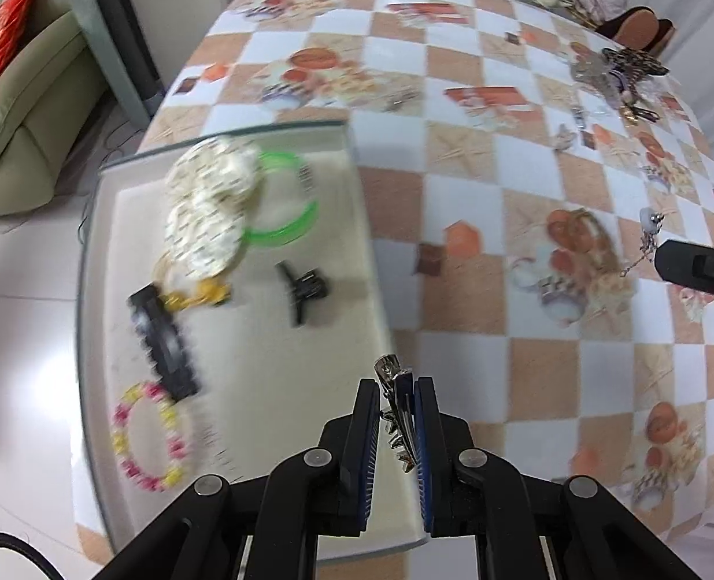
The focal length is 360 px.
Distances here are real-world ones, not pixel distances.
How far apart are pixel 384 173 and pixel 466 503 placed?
9.91 inches

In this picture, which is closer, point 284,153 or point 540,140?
point 284,153

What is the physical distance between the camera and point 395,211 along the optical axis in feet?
0.87

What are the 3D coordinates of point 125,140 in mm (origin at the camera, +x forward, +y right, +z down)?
(933, -789, -494)

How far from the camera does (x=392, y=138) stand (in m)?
0.29

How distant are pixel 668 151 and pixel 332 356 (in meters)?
0.51

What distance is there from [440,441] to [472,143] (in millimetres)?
279

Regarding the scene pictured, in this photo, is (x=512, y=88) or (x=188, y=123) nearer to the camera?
(x=188, y=123)

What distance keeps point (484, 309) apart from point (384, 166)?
13.8cm

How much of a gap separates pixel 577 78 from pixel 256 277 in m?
0.45

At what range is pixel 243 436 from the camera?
8.17 inches

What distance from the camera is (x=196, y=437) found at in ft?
0.67

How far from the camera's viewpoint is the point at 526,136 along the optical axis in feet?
0.98

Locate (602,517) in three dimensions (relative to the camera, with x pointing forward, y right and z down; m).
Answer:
(0.049, 0.049, 0.047)

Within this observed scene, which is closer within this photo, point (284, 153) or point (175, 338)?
point (175, 338)

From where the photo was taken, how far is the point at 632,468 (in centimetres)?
21.0

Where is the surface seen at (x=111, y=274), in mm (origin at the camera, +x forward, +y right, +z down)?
(235, -196, -13)

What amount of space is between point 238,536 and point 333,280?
189mm

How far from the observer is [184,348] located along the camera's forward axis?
0.22m

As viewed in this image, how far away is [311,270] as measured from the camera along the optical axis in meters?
0.24

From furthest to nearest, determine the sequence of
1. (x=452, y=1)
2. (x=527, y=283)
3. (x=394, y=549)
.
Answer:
(x=452, y=1) → (x=527, y=283) → (x=394, y=549)

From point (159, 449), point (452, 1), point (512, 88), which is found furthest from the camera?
point (452, 1)

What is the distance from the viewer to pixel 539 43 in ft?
1.16
